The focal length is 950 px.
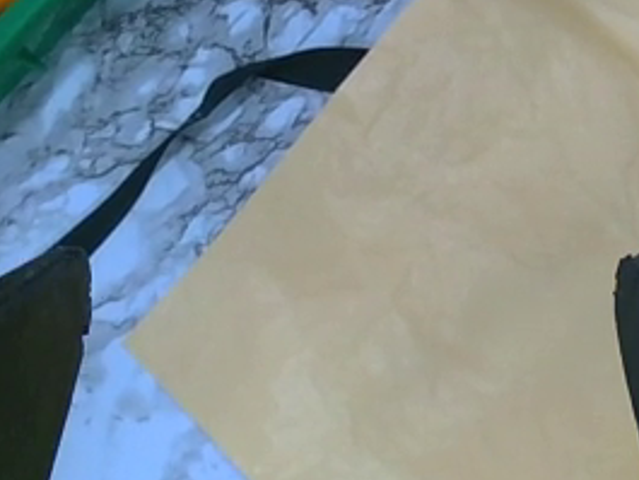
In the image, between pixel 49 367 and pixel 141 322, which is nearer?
pixel 49 367

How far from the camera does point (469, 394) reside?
407 millimetres

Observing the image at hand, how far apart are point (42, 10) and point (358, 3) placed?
136 mm

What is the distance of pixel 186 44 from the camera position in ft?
1.431

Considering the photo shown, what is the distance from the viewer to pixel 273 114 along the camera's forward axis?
1.410 feet

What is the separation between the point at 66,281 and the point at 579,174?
301 mm

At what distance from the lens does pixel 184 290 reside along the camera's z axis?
0.434 meters

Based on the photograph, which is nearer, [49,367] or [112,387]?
[49,367]

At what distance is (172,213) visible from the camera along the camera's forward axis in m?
0.437

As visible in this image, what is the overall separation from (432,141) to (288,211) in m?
0.071

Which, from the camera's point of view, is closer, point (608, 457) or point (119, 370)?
point (608, 457)

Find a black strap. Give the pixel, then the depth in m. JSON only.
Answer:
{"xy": [309, 68], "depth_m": 0.427}

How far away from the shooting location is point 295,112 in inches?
16.90

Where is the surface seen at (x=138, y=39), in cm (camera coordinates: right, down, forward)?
(-8.4, -9.3, 44.0)

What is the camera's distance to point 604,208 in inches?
15.84

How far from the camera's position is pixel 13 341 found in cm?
12.5

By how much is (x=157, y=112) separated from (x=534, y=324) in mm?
195

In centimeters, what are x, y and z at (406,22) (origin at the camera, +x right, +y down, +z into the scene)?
(3.8, -9.5, 40.4)
